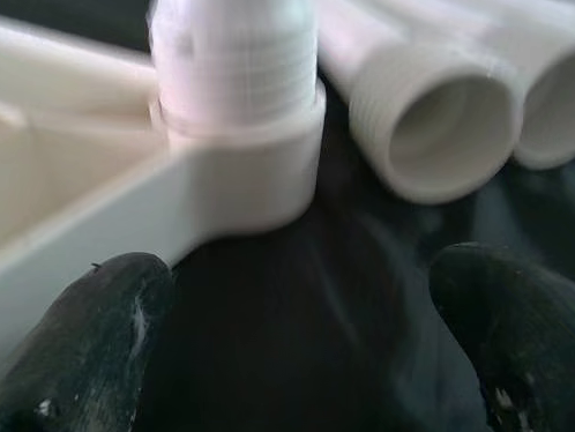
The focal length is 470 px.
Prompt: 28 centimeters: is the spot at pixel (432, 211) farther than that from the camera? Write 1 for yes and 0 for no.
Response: 0

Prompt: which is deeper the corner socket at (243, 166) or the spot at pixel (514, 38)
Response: The spot at pixel (514, 38)

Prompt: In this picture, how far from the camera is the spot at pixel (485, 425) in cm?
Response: About 9.7 centimeters

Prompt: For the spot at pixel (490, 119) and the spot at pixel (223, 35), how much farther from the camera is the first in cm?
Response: About 3.3 centimeters

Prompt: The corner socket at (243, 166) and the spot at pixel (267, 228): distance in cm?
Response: About 2.6 centimeters

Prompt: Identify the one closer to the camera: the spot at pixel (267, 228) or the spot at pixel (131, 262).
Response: The spot at pixel (131, 262)

